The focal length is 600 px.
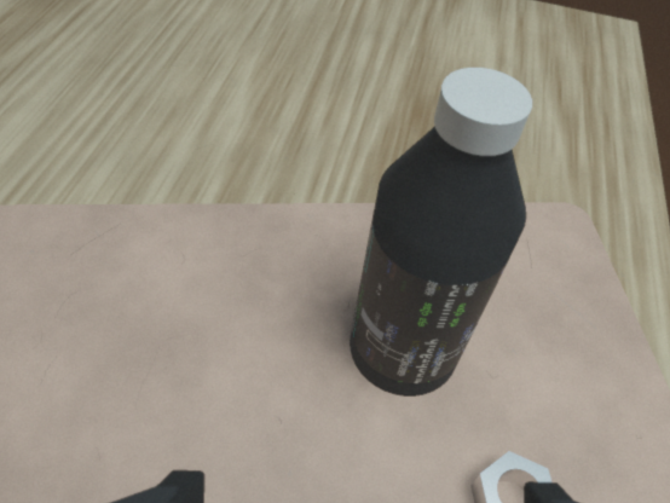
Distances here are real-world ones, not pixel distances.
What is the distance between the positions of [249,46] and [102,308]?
0.26 metres

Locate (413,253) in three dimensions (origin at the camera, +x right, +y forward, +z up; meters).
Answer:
(0.029, 0.221, -0.001)

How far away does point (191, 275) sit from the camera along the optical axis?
0.34 meters

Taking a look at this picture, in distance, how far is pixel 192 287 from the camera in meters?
0.34

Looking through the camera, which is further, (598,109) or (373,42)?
(373,42)

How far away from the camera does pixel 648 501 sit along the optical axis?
278 millimetres

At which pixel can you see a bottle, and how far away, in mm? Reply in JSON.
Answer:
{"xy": [442, 236], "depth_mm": 213}

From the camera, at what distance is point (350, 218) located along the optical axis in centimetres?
37.8

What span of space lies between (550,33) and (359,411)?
412mm

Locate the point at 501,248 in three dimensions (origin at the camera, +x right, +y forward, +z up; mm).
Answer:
(61, 219, 1)

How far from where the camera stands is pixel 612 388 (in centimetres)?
31.5

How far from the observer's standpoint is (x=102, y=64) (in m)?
0.46

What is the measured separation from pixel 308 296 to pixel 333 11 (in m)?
0.31

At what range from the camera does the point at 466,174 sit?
0.666ft

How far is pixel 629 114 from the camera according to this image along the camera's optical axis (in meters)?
0.47

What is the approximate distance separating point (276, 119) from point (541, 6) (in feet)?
1.01
